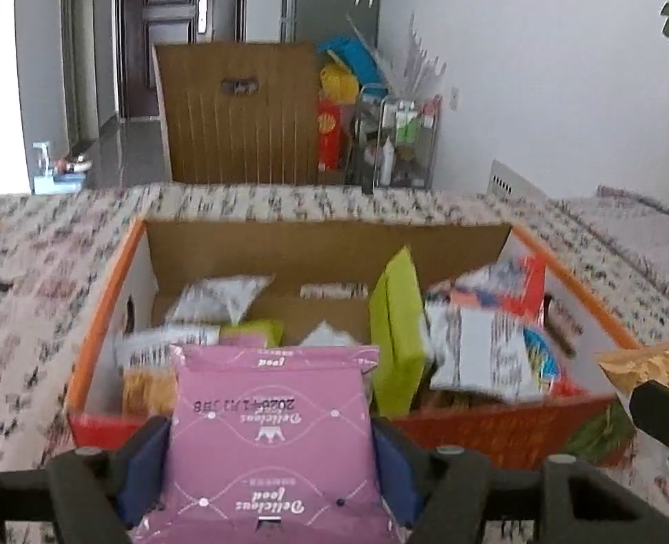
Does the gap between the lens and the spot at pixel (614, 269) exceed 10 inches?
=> Yes.
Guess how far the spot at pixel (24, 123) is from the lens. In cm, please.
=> 232.4 centimeters.
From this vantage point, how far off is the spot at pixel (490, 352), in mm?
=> 269 millimeters.
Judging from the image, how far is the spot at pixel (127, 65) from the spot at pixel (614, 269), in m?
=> 4.568 meters.
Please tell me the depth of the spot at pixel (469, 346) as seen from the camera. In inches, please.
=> 10.7 inches.
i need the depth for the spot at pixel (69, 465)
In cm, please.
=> 8.3 centimeters.
